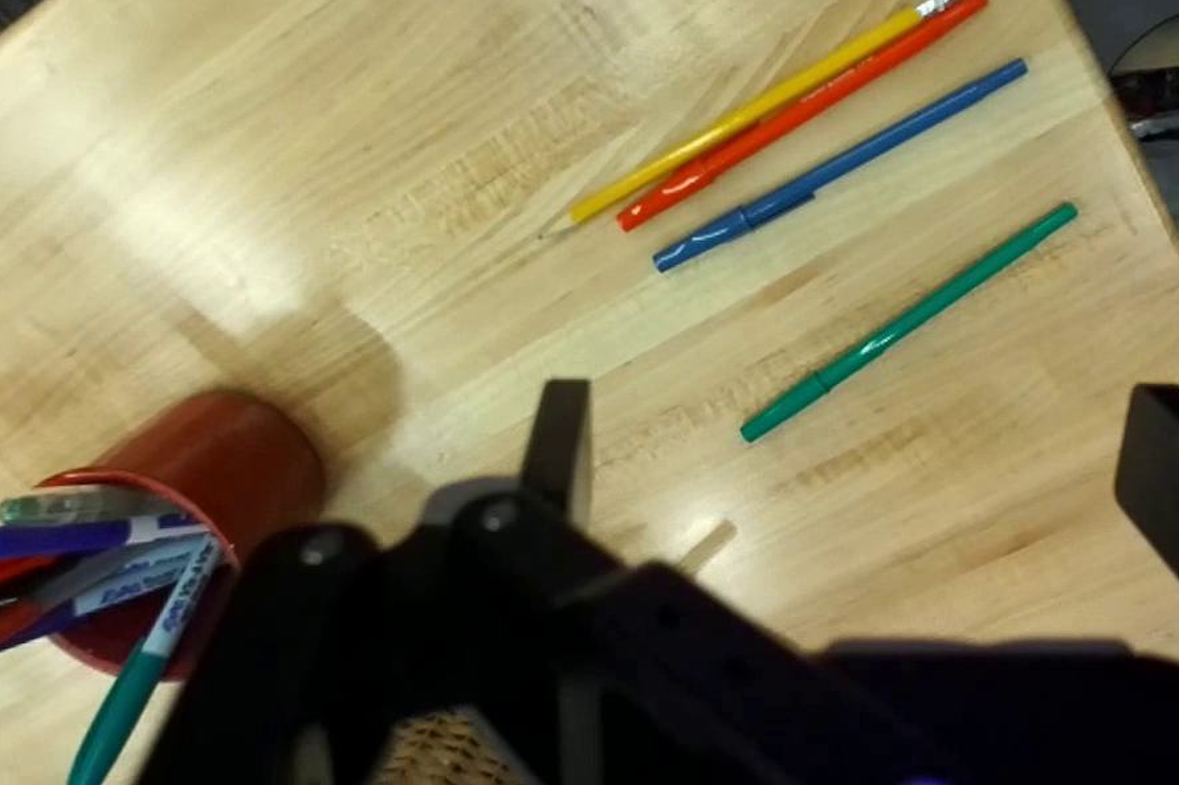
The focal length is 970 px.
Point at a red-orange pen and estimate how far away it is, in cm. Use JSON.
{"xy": [803, 113], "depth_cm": 35.2}
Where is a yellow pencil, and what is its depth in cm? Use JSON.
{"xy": [746, 114], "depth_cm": 35.4}
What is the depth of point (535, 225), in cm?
38.0
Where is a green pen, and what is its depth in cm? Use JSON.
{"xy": [909, 324], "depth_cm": 37.3}
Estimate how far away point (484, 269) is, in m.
0.388
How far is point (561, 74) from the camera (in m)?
0.358
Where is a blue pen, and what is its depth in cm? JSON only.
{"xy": [839, 166], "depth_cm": 35.8}
